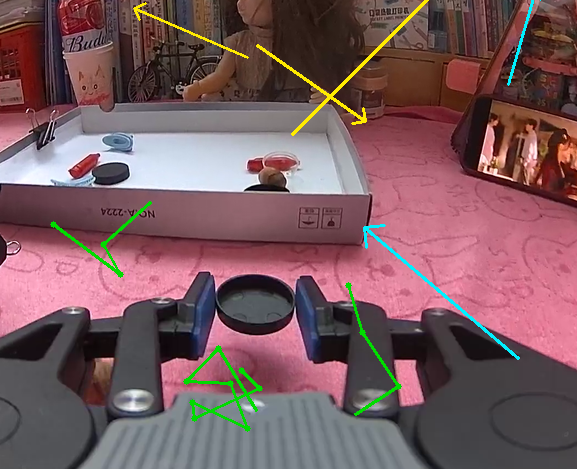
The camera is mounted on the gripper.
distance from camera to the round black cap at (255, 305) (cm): 14.9
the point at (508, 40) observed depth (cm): 32.1
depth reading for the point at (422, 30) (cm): 50.7
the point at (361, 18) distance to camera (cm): 50.6
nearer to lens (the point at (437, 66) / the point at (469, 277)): point at (469, 277)
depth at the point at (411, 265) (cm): 24.2
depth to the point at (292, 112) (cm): 43.6
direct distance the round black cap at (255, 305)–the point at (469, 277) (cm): 14.7
